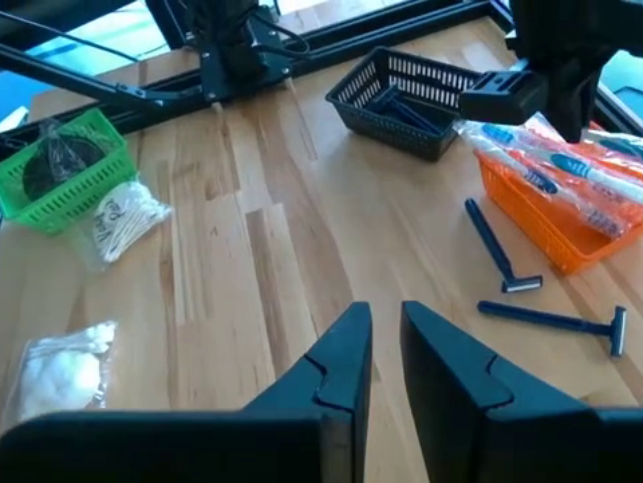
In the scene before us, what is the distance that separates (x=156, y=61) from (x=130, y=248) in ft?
1.257

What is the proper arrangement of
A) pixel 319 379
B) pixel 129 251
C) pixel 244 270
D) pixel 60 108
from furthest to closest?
pixel 60 108, pixel 129 251, pixel 244 270, pixel 319 379

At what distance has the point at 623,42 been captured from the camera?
26.4cm

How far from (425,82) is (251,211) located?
0.263 metres

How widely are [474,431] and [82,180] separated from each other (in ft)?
1.846

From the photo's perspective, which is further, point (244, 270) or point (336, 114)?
point (336, 114)

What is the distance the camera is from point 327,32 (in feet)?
2.140

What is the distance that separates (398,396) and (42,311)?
39.1cm

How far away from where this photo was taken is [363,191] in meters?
0.486

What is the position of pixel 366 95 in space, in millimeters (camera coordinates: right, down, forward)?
(58, -185, 550)

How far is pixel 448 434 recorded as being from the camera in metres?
0.070

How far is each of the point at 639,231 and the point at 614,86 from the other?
1708 millimetres

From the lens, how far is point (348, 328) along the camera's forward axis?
0.283ft

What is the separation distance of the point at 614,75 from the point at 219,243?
6.222ft

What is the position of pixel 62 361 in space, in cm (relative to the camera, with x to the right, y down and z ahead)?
(-24.0, 11.2, 41.7)

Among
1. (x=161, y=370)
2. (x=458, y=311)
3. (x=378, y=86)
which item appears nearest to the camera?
(x=458, y=311)

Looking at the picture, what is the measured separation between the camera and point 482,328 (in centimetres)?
36.9

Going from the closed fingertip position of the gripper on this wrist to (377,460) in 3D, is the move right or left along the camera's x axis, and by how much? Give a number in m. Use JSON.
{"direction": "right", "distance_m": 0.025}

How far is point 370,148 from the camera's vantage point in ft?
1.706

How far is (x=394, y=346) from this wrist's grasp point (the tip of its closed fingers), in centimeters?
28.4

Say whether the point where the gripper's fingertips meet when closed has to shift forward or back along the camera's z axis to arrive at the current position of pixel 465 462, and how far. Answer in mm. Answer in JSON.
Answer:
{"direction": "back", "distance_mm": 45}

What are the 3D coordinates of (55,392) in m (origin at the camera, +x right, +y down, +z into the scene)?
(-0.237, 0.135, 0.402)

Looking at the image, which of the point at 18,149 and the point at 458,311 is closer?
the point at 458,311

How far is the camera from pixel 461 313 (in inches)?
15.02

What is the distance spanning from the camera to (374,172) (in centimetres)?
49.8

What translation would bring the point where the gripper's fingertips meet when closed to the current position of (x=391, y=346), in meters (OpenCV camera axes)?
(0.044, 0.074, 0.270)
